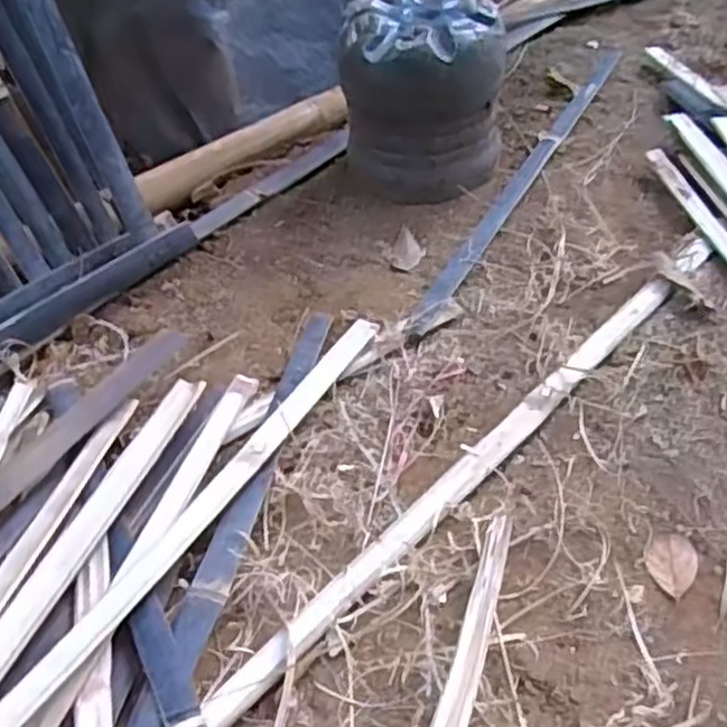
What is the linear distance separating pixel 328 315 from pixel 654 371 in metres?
0.425

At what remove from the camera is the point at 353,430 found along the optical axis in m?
0.891

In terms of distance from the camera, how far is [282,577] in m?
0.764

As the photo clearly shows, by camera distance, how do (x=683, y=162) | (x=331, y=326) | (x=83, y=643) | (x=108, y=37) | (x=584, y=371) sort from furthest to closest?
(x=108, y=37) → (x=683, y=162) → (x=331, y=326) → (x=584, y=371) → (x=83, y=643)

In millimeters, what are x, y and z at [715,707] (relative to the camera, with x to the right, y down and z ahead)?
(295, 288, 637)

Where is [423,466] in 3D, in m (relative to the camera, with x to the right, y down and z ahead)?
(0.067, 0.114, 0.852)

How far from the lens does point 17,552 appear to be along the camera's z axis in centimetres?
78.1

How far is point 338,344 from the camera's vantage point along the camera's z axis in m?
1.002

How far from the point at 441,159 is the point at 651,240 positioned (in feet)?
1.061

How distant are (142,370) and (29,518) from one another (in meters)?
0.214

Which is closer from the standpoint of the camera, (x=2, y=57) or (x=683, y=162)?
(x=2, y=57)

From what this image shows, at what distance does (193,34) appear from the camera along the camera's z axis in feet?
4.561

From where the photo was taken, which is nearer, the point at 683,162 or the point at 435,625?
the point at 435,625

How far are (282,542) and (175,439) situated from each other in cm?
19.2

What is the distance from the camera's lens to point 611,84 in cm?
145.0

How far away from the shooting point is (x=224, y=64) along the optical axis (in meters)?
1.373

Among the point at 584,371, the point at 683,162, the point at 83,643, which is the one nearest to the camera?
the point at 83,643

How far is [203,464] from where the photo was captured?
2.729 ft

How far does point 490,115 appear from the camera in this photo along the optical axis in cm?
116.7

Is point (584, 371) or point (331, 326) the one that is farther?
point (331, 326)

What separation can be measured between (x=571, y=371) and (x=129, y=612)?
0.557 meters

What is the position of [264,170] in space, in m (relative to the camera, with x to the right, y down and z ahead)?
(-0.166, -0.324, 1.339)

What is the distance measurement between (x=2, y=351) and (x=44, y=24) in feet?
1.379
